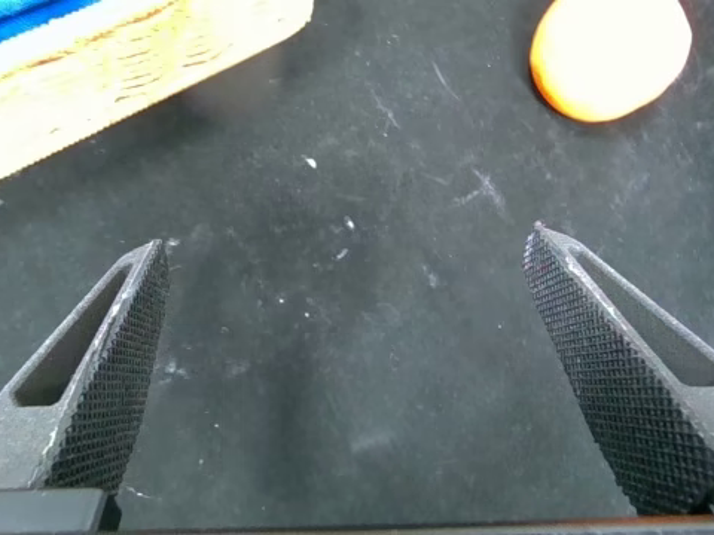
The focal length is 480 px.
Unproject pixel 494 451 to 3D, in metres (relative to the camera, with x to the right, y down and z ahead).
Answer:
(0.064, 0.086, 0.233)

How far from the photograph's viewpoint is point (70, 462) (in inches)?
2.65

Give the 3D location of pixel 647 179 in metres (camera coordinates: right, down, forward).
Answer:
(0.172, -0.053, 0.304)

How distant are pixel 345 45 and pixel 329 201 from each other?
0.093 m

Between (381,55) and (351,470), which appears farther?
(381,55)

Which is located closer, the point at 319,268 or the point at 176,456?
the point at 176,456

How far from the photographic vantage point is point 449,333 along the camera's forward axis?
0.241 meters

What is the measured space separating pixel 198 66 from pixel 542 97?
198 mm

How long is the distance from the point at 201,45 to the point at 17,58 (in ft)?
0.269

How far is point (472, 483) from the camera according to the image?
0.741 ft

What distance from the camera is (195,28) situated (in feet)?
0.653

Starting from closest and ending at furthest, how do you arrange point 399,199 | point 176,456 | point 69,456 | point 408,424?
point 69,456 → point 176,456 → point 408,424 → point 399,199

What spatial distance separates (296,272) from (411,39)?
154mm

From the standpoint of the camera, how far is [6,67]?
5.83 inches

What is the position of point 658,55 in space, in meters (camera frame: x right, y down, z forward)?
(0.152, -0.108, 0.258)

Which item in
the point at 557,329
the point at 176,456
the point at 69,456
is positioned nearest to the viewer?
the point at 69,456

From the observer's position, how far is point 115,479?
0.083m

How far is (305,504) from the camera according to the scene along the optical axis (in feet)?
0.669

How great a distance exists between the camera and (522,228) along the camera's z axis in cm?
26.8

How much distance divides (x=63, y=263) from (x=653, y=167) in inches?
13.04

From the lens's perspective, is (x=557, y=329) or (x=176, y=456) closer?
(x=557, y=329)

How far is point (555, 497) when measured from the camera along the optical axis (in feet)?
0.775

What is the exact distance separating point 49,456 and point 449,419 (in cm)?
19.3
